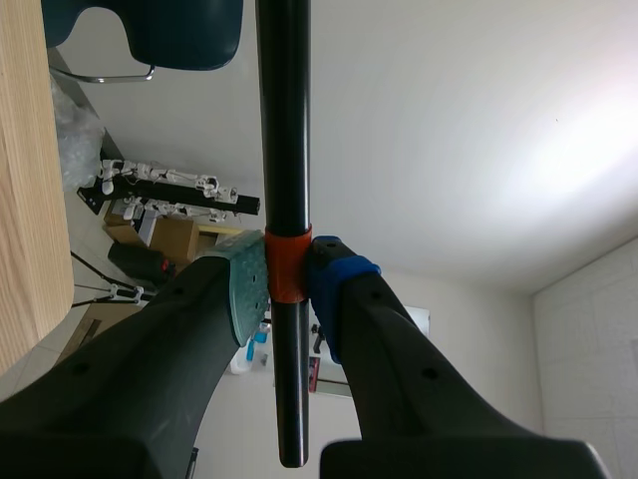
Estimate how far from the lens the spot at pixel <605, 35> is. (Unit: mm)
approx. 1046 mm
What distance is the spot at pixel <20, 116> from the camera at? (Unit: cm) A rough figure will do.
approx. 39 cm
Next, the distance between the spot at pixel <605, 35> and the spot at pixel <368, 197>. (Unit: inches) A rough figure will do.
approx. 42 in
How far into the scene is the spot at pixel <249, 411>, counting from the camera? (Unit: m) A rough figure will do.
approx. 2.27 m
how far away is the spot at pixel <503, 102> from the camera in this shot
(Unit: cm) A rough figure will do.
approx. 128 cm
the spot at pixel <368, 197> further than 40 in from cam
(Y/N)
Y
